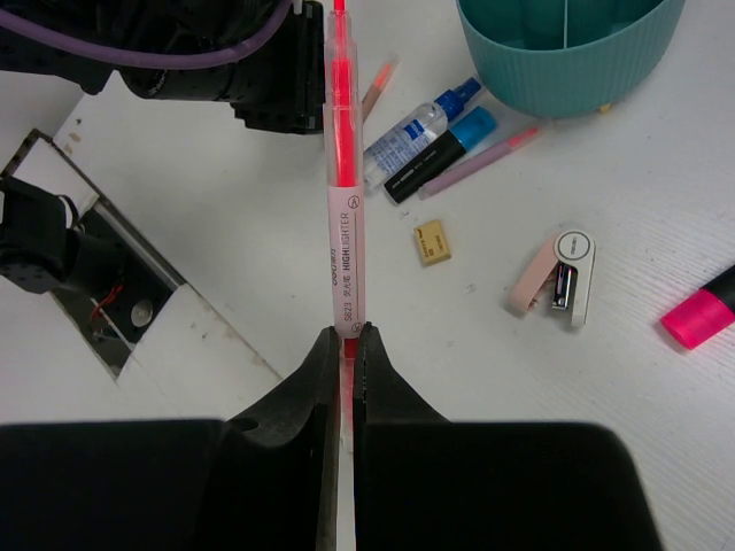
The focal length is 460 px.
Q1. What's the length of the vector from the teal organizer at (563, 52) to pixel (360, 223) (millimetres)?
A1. They're about 227 mm apart.

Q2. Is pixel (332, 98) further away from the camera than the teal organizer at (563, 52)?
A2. No.

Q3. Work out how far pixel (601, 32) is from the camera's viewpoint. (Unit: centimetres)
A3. Roughly 32 cm from the viewpoint.

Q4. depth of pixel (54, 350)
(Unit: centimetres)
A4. I'd estimate 53 cm.

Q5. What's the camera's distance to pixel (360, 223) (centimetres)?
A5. The depth is 13 cm.

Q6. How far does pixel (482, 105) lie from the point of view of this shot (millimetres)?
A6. Pixel (482, 105) sits about 391 mm away.

